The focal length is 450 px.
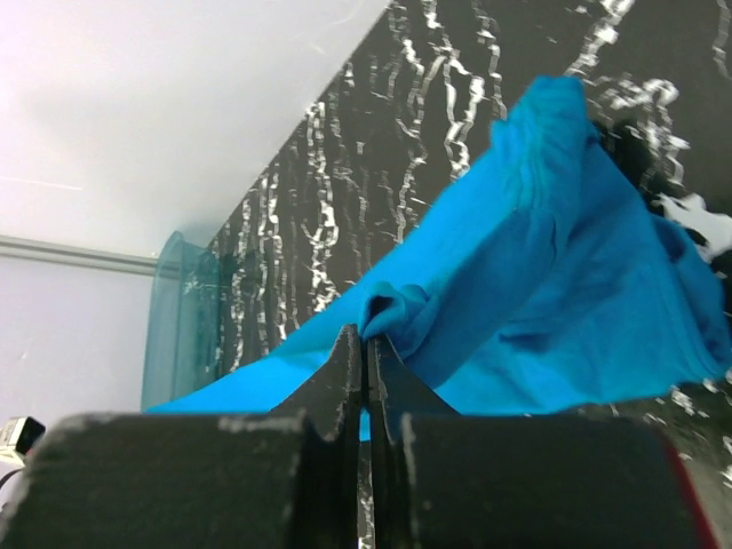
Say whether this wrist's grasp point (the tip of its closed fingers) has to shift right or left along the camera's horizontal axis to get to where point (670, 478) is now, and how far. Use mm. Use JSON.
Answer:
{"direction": "right", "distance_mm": 23}

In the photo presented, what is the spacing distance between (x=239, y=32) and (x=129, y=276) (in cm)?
62.1

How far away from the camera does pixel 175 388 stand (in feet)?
2.313

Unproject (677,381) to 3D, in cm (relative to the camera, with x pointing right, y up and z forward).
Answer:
(13.7, -4.5, 19.7)

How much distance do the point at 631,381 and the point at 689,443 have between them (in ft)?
0.113

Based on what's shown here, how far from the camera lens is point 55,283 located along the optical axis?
0.829 meters

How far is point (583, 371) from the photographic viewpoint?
0.223m

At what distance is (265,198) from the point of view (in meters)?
0.678

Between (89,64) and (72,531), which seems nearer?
(72,531)

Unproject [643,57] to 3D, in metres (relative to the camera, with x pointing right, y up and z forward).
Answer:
(0.147, 0.120, 0.239)

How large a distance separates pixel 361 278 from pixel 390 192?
84mm

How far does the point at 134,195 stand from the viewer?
2.354ft

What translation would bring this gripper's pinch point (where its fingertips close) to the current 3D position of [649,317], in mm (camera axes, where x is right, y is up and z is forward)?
(128, 2, 52)

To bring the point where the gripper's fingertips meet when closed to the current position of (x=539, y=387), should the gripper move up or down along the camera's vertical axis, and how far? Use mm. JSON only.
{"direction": "down", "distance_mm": 38}

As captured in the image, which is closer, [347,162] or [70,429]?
[70,429]

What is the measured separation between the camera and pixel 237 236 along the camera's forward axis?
0.762 m

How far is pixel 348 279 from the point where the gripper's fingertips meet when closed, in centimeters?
30.4

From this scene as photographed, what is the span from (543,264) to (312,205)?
1.274 feet

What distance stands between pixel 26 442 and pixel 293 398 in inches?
23.91

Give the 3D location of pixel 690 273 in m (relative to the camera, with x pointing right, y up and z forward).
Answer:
(0.141, 0.002, 0.195)

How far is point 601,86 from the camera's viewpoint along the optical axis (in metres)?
0.257

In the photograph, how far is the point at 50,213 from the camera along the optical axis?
2.412 feet

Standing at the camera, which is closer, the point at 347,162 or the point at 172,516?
the point at 172,516

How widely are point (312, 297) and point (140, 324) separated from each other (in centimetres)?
55.9

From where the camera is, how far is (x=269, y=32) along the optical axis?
1.571 ft

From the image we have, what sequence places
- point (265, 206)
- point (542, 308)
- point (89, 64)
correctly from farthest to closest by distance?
1. point (265, 206)
2. point (89, 64)
3. point (542, 308)

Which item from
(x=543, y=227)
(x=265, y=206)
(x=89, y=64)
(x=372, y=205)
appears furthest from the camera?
(x=265, y=206)
